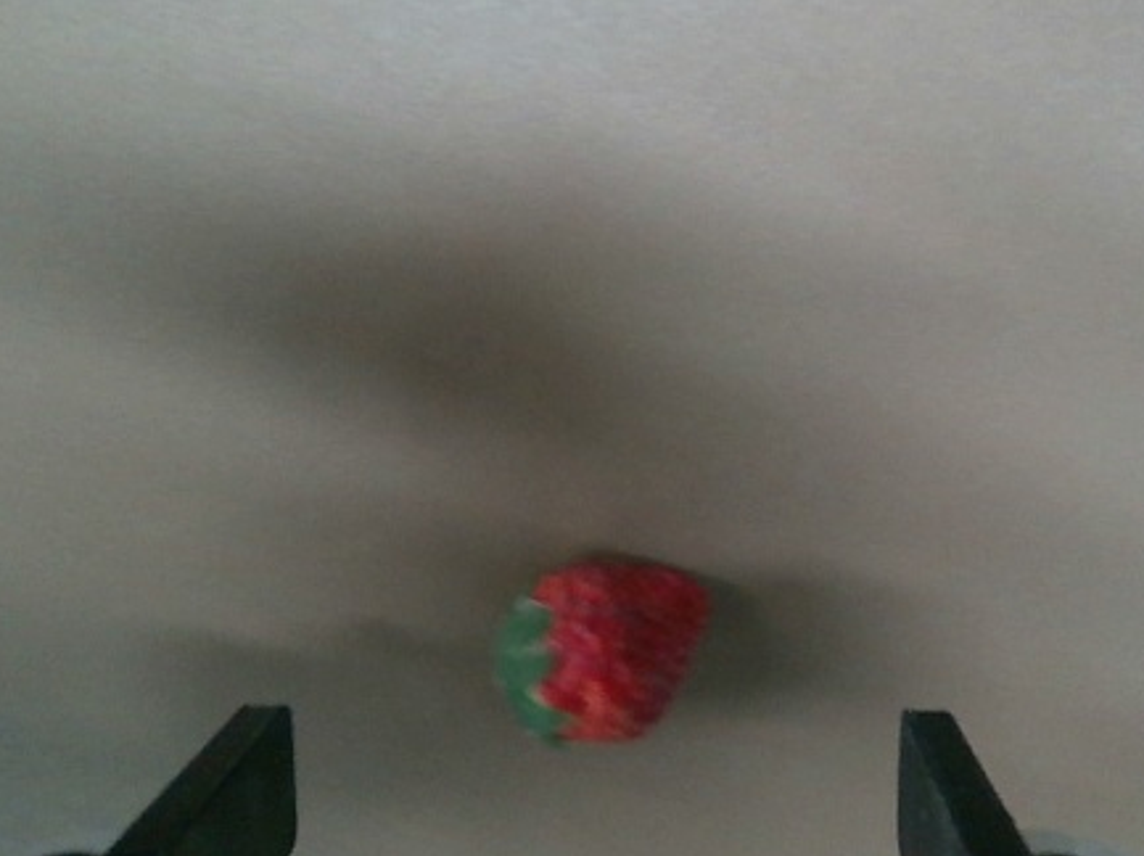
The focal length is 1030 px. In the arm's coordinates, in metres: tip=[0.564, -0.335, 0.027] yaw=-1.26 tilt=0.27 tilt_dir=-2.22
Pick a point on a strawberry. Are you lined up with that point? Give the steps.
Strawberry: at (593, 648)
Spot straight below the gripper: (597, 721)
Error right in the image ≈ 0.000 m
Error up in the image ≈ 0.012 m
Image right, in the arm's axes = (cos(yaw), sin(yaw)) = (cos(-1.26), sin(-1.26)) = (0.306, -0.952)
Image up, in the arm's axes = (-sin(yaw), cos(yaw)) = (0.952, 0.306)
Move = error right * image right + error up * image up = 0.000 * (0.306, -0.952) + 0.012 * (0.952, 0.306) = (0.011, 0.004) m
Target = tip + move = (0.564, -0.335) + (0.011, 0.004) = (0.575, -0.331) m
Length of the move = sqrt(0.011^2 + 0.004^2) = 0.012 m
Lined up (within 0.02 m)? 0.012 < 0.02, so yes
